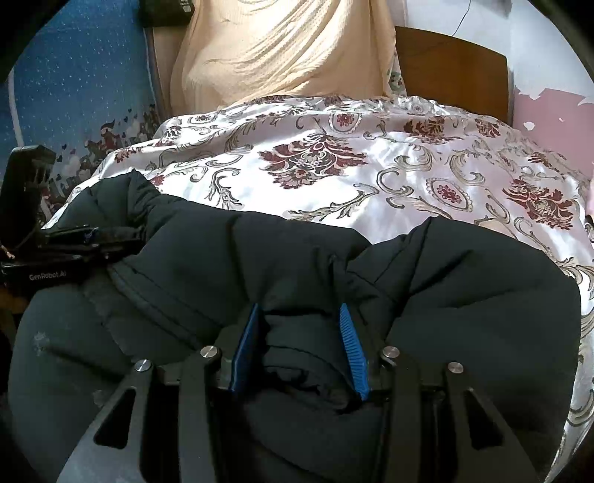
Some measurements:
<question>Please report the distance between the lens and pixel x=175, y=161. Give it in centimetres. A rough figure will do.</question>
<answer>36</answer>
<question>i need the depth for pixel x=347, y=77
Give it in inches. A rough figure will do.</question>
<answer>34</answer>
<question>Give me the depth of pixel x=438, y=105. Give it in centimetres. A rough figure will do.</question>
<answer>77</answer>
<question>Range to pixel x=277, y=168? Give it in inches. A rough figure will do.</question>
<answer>12</answer>
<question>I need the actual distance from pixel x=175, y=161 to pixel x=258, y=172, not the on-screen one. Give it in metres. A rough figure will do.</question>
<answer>0.19</answer>
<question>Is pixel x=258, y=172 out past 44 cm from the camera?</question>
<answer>No.</answer>
